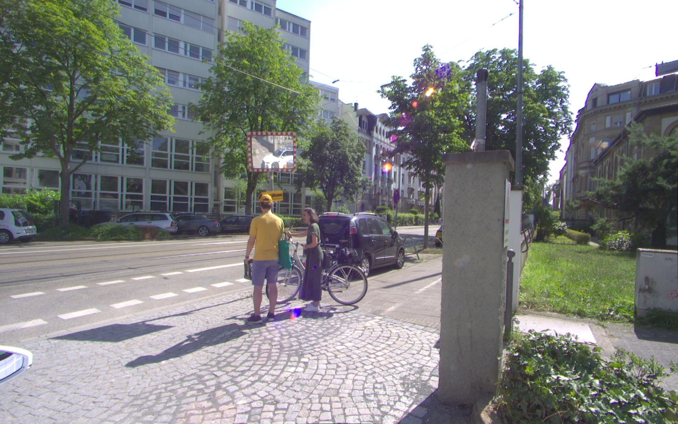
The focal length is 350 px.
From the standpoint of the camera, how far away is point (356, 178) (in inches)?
1517

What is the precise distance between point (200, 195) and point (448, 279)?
1146 inches

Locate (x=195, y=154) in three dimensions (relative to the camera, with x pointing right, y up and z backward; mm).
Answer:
(-13474, 5805, -32543)

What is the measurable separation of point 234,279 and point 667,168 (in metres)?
18.1

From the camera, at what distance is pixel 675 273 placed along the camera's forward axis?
4.82 m

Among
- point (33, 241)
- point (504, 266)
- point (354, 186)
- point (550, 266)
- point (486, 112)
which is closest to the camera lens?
point (504, 266)

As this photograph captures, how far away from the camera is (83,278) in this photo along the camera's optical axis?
7.60m

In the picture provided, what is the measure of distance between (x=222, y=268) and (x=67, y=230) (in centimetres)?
1305

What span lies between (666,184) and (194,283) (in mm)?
17329

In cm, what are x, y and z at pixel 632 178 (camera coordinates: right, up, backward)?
(1353, 178, -1599)

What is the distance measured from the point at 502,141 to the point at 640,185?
10121 mm

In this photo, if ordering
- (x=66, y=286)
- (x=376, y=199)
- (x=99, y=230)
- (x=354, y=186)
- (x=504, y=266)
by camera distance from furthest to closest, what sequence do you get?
1. (x=376, y=199)
2. (x=354, y=186)
3. (x=99, y=230)
4. (x=66, y=286)
5. (x=504, y=266)

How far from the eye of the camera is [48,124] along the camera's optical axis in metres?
15.1

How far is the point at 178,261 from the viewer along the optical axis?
1069 cm

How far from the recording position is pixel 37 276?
7.70 meters

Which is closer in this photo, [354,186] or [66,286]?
[66,286]

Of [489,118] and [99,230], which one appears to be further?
[99,230]

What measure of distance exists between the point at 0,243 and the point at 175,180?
60.3 feet

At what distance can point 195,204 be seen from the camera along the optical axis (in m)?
32.8

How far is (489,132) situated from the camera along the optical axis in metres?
2.96

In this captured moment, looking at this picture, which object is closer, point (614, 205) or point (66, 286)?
point (66, 286)

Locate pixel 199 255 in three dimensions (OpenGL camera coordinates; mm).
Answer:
(-4919, -1257, -12171)

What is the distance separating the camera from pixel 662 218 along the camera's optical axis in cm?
1424
